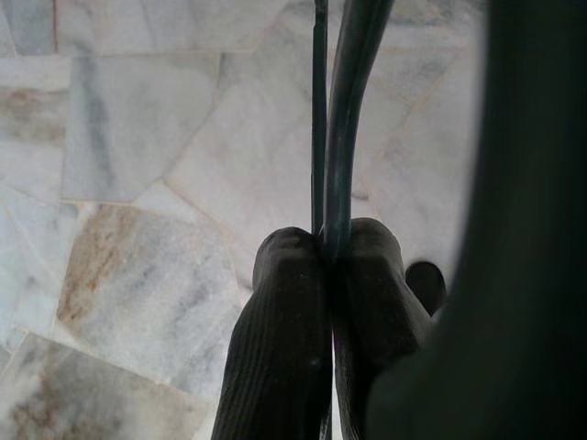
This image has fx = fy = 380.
Operator: the camera and point (92, 59) more than 1 meter apart?
Robot: no
Operator: Of point (494, 167) and point (215, 14), which has the smaller depth?
Robot: point (494, 167)
Operator: Is point (477, 333) farther from the camera than point (200, 343), or is it the other way around?
Robot: point (200, 343)
Operator: Depth to point (276, 171), please. Answer in m. Number only.
Robot: 0.701
